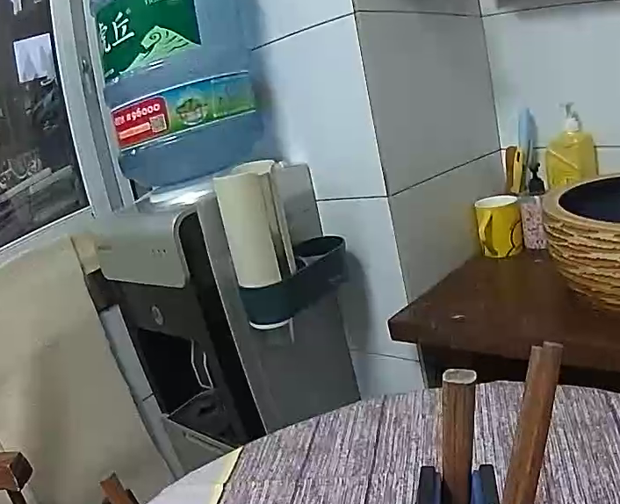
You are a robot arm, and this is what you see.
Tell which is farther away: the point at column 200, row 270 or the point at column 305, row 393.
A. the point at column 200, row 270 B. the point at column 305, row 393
B.

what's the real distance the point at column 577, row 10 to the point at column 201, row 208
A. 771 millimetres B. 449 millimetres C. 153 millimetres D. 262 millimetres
A.

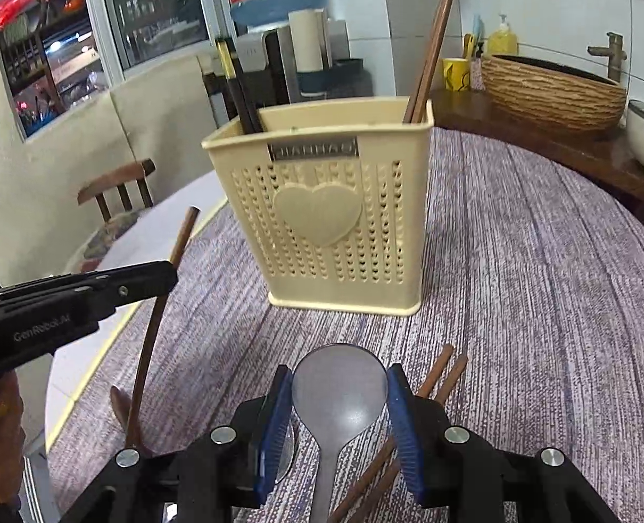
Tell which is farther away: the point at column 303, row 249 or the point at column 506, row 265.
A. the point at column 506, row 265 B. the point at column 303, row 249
A.

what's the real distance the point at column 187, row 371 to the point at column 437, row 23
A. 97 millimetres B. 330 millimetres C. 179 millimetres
B.

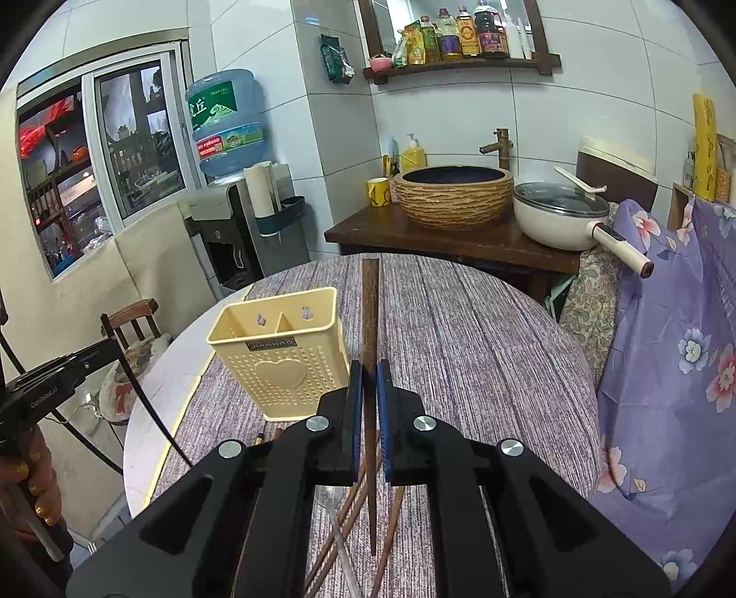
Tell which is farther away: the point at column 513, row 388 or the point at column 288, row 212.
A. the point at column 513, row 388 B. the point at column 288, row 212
B.

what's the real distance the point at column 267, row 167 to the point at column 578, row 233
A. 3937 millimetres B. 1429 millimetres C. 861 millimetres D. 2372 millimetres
C.

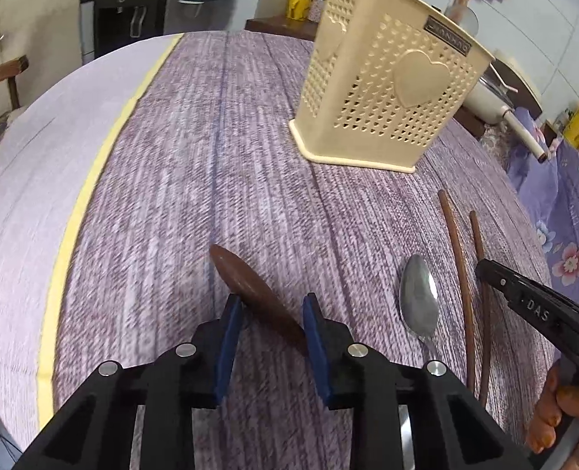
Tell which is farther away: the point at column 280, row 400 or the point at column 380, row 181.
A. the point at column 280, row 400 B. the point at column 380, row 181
B.

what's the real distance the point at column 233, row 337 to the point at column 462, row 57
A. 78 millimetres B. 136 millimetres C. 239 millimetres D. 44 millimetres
C.

